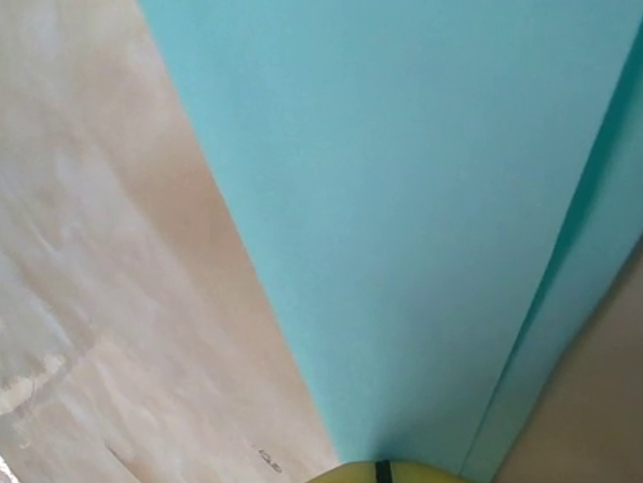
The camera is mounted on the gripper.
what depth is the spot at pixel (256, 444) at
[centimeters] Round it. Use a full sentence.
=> The scene depth at the spot at pixel (256, 444) is 11 centimeters.
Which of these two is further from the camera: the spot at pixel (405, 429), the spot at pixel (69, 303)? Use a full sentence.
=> Of the two, the spot at pixel (405, 429) and the spot at pixel (69, 303), the farther is the spot at pixel (69, 303).
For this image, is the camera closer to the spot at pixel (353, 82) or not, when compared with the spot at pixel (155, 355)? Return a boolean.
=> true
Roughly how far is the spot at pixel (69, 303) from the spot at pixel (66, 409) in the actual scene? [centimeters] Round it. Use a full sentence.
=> A string stretched from the spot at pixel (69, 303) to the spot at pixel (66, 409) would measure 4 centimeters.
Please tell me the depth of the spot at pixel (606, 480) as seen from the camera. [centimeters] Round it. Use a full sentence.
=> Seen from the camera, the spot at pixel (606, 480) lies at a depth of 7 centimeters.
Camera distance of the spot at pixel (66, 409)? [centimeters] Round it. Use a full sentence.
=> Relative to the camera, the spot at pixel (66, 409) sits at a depth of 17 centimeters.
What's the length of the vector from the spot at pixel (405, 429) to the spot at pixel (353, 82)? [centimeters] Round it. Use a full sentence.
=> The distance separating the spot at pixel (405, 429) and the spot at pixel (353, 82) is roughly 5 centimeters.
